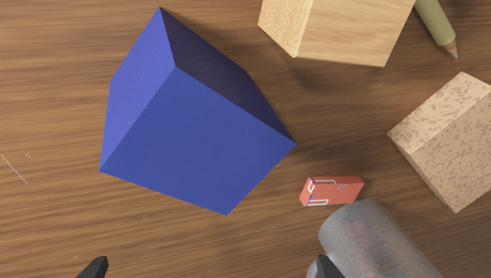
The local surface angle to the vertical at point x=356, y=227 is 0 deg.
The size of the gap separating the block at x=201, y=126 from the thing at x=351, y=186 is 11.4 cm.
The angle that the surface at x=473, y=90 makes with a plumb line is 0 deg.
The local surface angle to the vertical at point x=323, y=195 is 90 deg.
